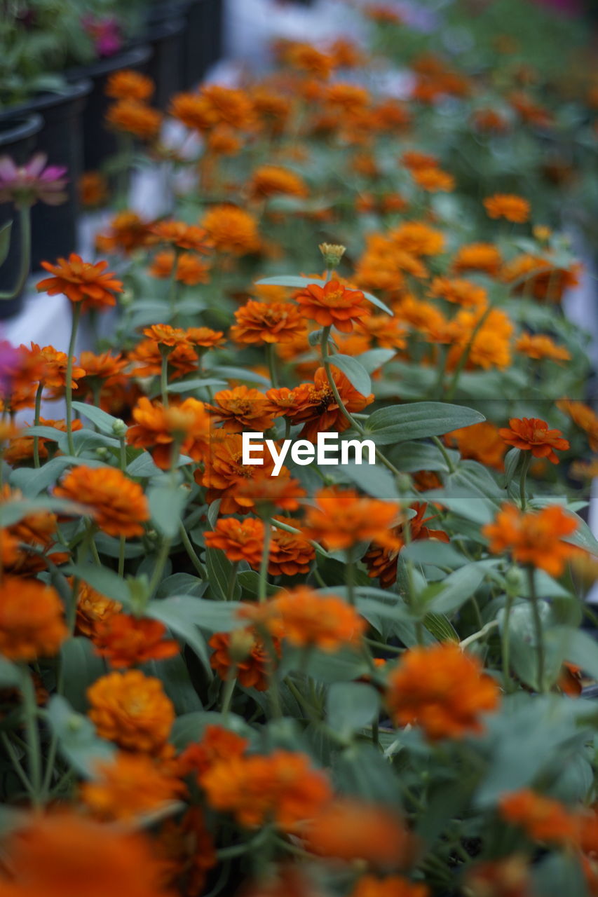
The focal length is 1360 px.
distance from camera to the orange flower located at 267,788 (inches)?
20.6 inches, roughly.
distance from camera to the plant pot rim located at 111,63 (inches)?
52.9 inches, roughly.
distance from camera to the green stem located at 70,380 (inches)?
27.5 inches, roughly.
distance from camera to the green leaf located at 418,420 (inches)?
29.2 inches, roughly.
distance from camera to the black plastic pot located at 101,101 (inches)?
53.3 inches, roughly.
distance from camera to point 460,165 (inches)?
71.9 inches, roughly.
